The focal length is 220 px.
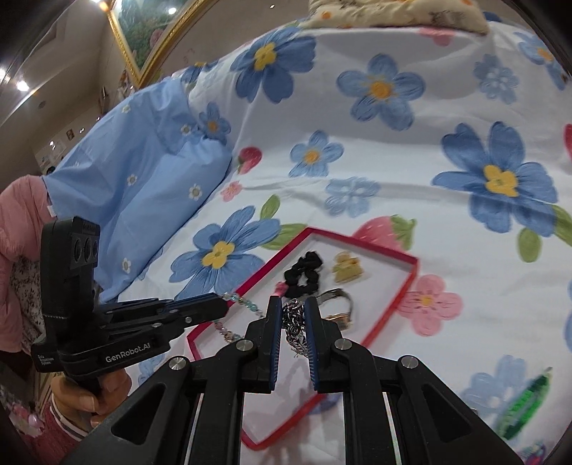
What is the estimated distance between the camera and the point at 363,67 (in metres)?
0.323

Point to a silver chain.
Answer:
(295,324)

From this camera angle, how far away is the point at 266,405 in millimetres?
203

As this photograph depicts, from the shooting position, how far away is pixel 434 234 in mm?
271

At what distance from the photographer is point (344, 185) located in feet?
1.353

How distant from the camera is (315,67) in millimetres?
364

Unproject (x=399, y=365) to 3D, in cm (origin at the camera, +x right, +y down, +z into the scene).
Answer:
(4.1, 4.5, 6.5)

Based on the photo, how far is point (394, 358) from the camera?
19.0 centimetres

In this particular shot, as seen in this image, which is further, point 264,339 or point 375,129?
point 375,129

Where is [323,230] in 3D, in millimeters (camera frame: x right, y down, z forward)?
(55, -26, 369)

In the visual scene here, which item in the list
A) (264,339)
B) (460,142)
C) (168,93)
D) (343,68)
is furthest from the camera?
(168,93)

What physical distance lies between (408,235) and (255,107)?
50.4cm

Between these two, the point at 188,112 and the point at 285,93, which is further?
the point at 188,112

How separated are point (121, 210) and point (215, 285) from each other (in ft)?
1.706

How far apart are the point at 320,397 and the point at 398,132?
1.531 ft

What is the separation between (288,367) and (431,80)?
21.50 inches

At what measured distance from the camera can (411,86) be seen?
302 mm

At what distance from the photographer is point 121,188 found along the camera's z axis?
23.63 inches
